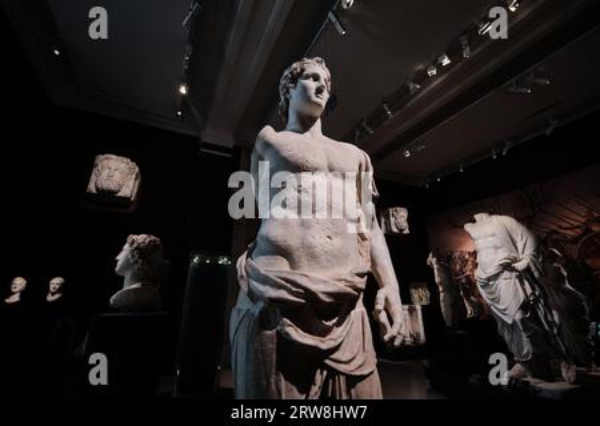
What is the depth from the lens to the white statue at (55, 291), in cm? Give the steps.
Edges: (57, 276), (52, 302)
True size across the view ≈ 36.2 cm
Apparent size = √((57 − 52)² + (302 − 276)²) = 26 px
Focal length ≈ 300 px
Distance = focal length × true size / apparent size = 300 × 36.2 / 26 = 417.7 cm
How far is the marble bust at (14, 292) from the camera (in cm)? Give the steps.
Edges: (22, 276), (10, 304)
True size across the view ≈ 38.1 cm
Apparent size = √((22 − 10)² + (304 − 276)²) = 30 px
Distance = focal length × true size / apparent size = 300 × 38.1 / 30 = 381.0 cm
